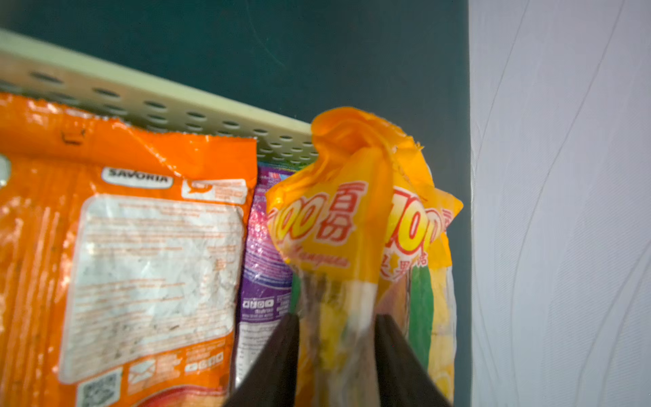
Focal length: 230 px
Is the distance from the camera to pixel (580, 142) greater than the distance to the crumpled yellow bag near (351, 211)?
Yes.
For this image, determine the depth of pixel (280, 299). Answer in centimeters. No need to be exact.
14 centimeters, roughly.
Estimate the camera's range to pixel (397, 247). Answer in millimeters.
It's about 105 millimeters away.
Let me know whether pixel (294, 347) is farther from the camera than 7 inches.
No.
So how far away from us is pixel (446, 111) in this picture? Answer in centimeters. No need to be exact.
Looks like 41 centimeters.
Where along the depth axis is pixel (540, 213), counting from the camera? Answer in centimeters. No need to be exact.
Depth: 38 centimeters.
